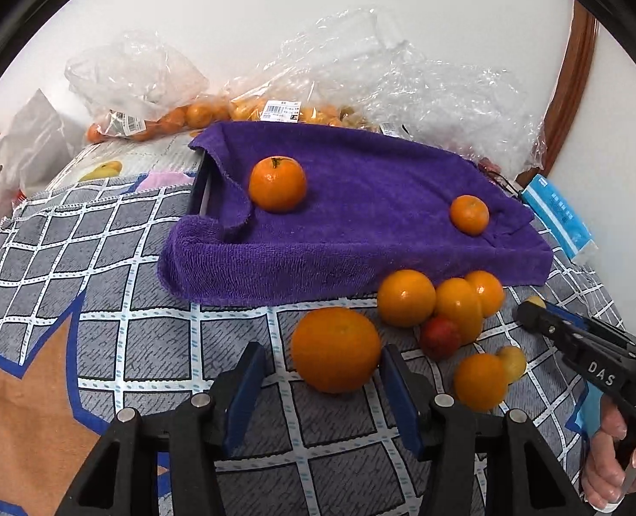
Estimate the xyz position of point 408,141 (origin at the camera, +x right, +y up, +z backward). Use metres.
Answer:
(0.116, 0.154, -0.309)

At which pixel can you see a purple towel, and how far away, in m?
(370, 250), 0.134 m

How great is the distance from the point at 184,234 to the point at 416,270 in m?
0.128

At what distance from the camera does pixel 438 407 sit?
66mm

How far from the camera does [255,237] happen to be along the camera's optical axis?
0.169 metres

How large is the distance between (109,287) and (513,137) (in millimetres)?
648

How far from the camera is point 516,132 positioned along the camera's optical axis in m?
0.385

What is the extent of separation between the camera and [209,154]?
0.625ft

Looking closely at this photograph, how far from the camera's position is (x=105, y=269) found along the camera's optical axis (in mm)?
131

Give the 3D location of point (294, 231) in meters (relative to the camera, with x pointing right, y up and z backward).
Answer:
(-0.017, 0.018, -0.183)

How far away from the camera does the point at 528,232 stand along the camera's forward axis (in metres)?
0.226

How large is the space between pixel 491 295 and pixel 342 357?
0.120 meters

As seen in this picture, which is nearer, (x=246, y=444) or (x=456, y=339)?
(x=246, y=444)

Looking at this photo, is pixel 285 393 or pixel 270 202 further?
pixel 270 202

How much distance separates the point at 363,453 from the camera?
9.0 cm

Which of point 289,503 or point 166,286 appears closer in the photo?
point 289,503

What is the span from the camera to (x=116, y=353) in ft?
0.321

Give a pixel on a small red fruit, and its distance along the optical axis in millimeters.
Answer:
[441, 338], 126 millimeters

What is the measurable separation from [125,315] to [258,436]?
95 mm
